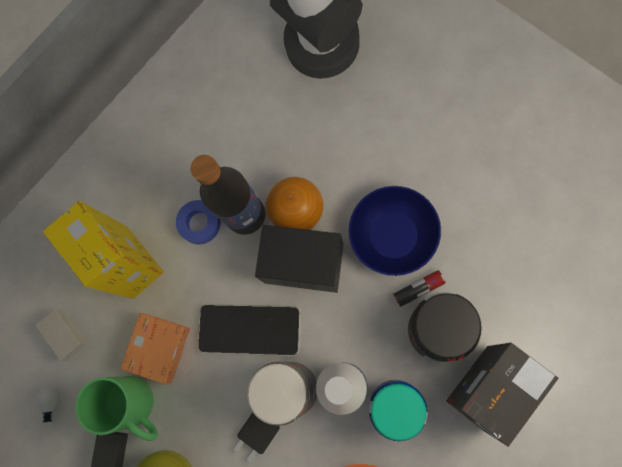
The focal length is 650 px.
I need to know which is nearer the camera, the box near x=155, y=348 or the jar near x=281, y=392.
Between the box near x=155, y=348 and the jar near x=281, y=392, the one more in the foreground is the jar.
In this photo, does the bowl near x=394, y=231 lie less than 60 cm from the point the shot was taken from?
No.
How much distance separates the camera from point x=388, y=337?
From the viewpoint of this photo, point x=388, y=337 is 88.2 cm away.
